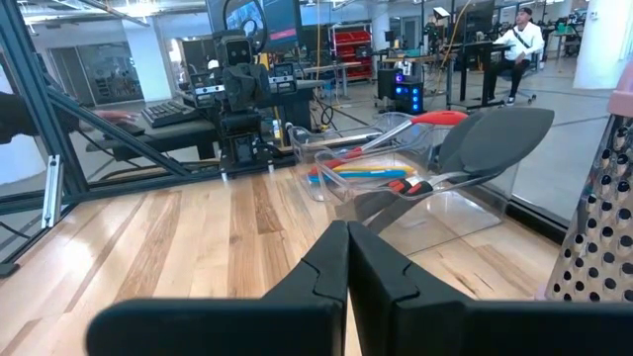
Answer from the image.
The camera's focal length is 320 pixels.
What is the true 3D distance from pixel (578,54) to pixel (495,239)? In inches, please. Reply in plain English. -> The actual distance between pixel (578,54) and pixel (495,239) is close to 270.7 in.
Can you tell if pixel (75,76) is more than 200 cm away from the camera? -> Yes
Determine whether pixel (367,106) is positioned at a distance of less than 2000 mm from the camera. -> No
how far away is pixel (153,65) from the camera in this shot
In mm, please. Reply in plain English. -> Relative to the camera, pixel (153,65) sits at a depth of 4430 mm.
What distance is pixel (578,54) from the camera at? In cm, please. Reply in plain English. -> From the lens, pixel (578,54) is about 540.4 cm away.
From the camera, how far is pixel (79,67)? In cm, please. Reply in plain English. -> Pixel (79,67) appears at a camera distance of 424.4 cm.
